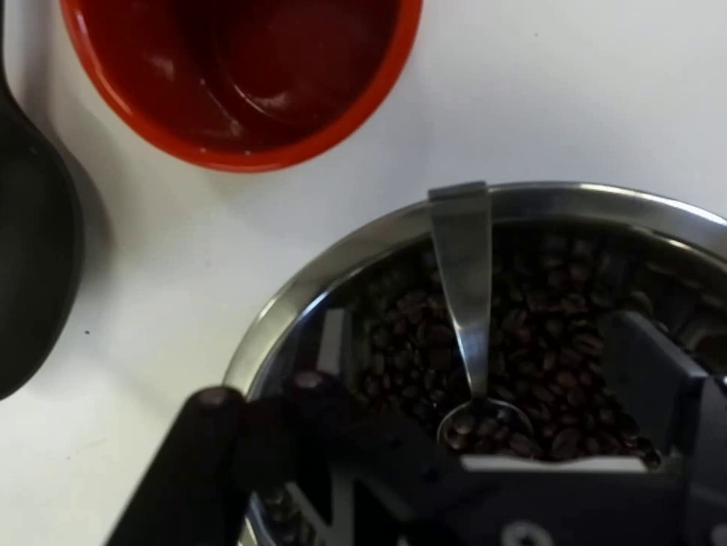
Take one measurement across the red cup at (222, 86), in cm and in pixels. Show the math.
Actual size ≈ 7.8 cm
Edges: (95, 86), (391, 86)
Size in pixels = 391 − 95 = 296 px
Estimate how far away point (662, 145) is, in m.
0.21
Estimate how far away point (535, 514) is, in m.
0.08
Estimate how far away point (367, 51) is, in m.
0.21
